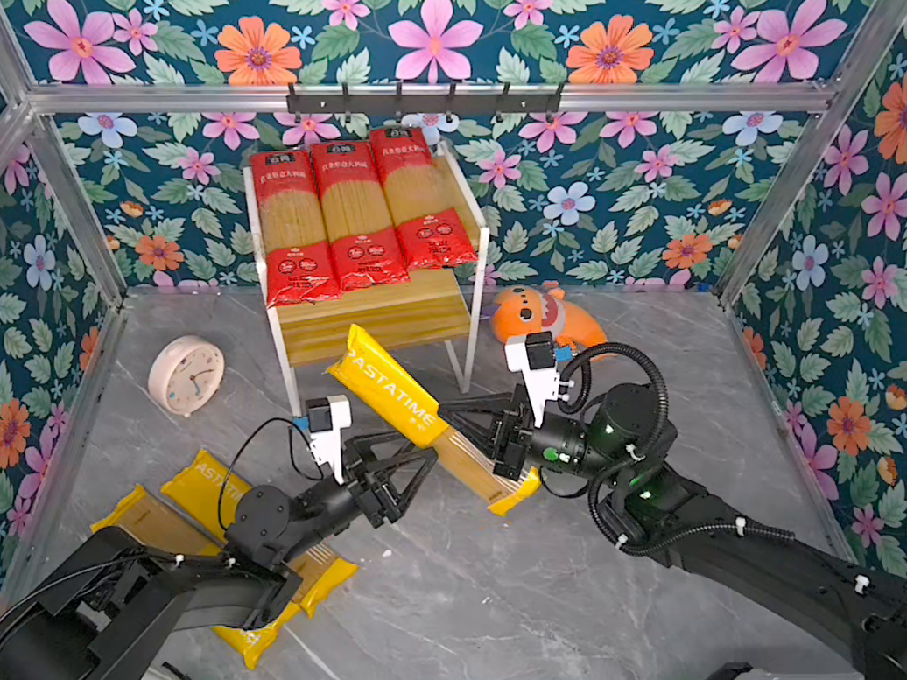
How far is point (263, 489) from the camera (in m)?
0.648
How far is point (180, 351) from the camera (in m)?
0.984
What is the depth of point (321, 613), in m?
0.861
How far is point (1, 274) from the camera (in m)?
0.938
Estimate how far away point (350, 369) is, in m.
0.738
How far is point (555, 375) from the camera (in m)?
0.650
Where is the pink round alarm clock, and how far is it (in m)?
(188, 373), 1.015 m
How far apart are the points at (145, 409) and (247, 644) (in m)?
0.438
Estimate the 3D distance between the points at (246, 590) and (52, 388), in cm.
64.6
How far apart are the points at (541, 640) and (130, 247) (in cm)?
96.3
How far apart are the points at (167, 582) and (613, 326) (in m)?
0.925
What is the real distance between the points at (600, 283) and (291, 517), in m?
0.856
